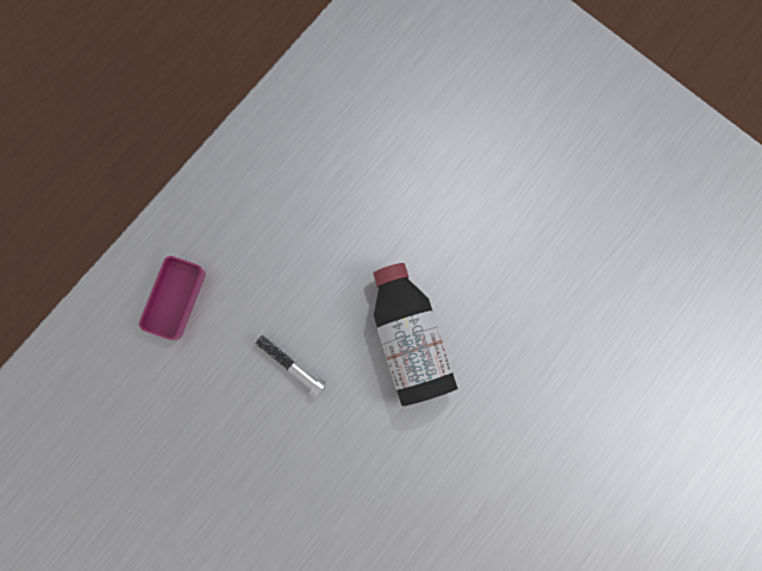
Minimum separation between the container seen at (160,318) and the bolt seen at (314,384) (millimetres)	65
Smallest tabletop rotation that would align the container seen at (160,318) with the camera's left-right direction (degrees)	71
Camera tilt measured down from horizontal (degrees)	82
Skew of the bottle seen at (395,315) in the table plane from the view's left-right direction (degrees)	73
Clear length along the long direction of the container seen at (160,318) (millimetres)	67
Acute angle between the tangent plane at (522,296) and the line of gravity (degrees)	90
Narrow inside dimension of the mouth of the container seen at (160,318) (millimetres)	32
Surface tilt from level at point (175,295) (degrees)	0
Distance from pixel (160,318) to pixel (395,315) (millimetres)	215
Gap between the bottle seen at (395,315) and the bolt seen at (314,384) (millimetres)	57
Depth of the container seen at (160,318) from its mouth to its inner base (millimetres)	13
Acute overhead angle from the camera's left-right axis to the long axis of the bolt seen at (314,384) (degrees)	39
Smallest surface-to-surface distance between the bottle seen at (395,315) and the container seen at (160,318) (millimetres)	152
